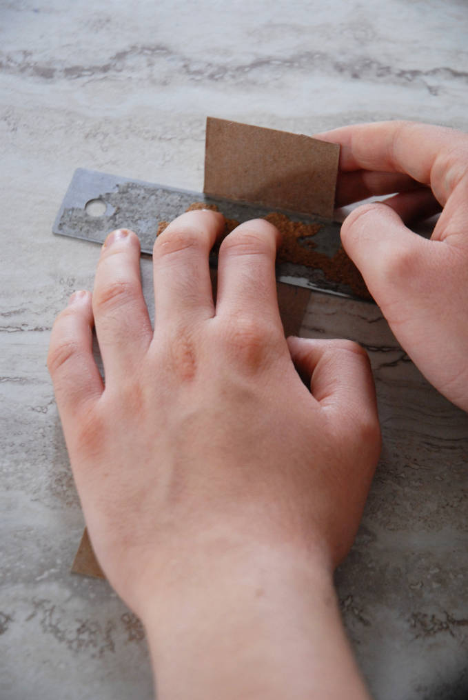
Query: Can you tell how far the brown cardboard piece seen at (271, 187) is from the camera?
Result: 32 centimetres
Query: How much farther from the camera is point (229, 101) than point (413, 533)?
Result: 8 centimetres
Query: Which lies at a shorter distance from the camera: the metal ruler seen at (166, 203) or point (265, 294)?
Result: point (265, 294)
Query: camera to point (377, 338) distance pls
Result: 31 centimetres
Query: Distance between the metal ruler seen at (166, 203) and point (413, 533) please
Result: 17 centimetres
Query: Tell me how far it is between point (265, 294) and the brown cardboard piece seen at (271, 187).
Result: 7 centimetres
